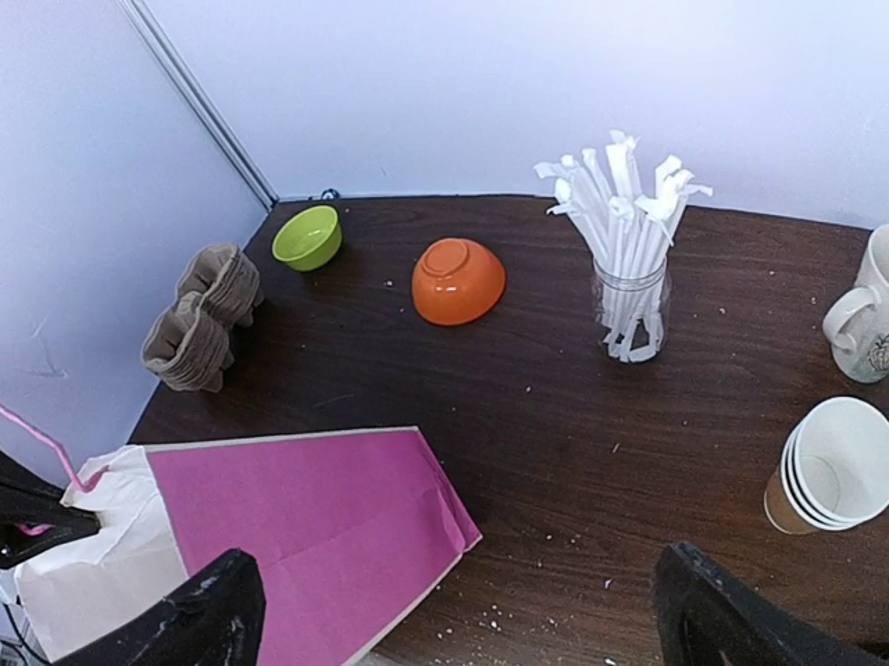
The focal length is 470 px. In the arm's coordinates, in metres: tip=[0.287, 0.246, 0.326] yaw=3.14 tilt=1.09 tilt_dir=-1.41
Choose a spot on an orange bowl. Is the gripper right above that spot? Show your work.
Orange bowl: at (459, 274)
Spot straight below the gripper: (574, 617)
Error right in the picture ~ -0.074 m
Error up in the picture ~ 0.357 m
Picture right, in the arm's axes = (cos(yaw), sin(yaw)) = (cos(3.14), sin(3.14)) = (-1.000, 0.002)
Picture up, in the arm's axes = (-sin(yaw), cos(yaw)) = (-0.002, -1.000)
Move = error right * picture right + error up * picture up = -0.074 * (-1.000, 0.002) + 0.357 * (-0.002, -1.000) = (0.073, -0.357) m
Goal = tip + move = (0.287, 0.246) + (0.073, -0.357) = (0.360, -0.111) m
Distance to move = sqrt(0.073**2 + (-0.357)**2) = 0.364 m
Lined up (within 0.02 m)? 0.364 >= 0.02, so no
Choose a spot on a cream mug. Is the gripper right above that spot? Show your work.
Cream mug: at (853, 311)
Spot straight below the gripper: (574, 617)
Error right in the picture ~ 0.268 m
Error up in the picture ~ 0.162 m
Picture right, in the arm's axes = (cos(yaw), sin(yaw)) = (cos(3.14), sin(3.14)) = (-1.000, 0.002)
Picture up, in the arm's axes = (-sin(yaw), cos(yaw)) = (-0.002, -1.000)
Move = error right * picture right + error up * picture up = 0.268 * (-1.000, 0.002) + 0.162 * (-0.002, -1.000) = (-0.268, -0.161) m
Goal = tip + move = (0.287, 0.246) + (-0.268, -0.161) = (0.019, 0.085) m
Distance to move = sqrt((-0.268)**2 + (-0.161)**2) = 0.313 m
Lined up (within 0.02 m)? 0.313 >= 0.02, so no
